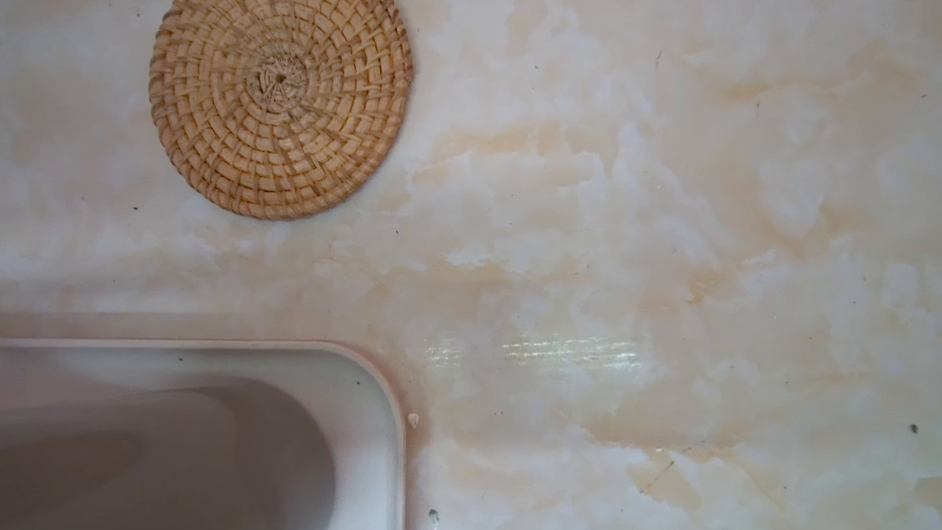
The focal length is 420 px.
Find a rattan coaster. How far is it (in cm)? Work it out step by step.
Pixel: (280, 70)
Endpoints: (150, 90), (407, 90)
Size in pixels = 407 - 150 = 257 px
Real size ≈ 10.7 cm
Depth = focal length * real size / size in pixels = 420 * 10.7 / 257 = 17.5 cm
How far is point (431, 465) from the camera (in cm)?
16.6
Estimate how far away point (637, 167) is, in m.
0.166
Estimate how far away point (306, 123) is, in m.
0.169
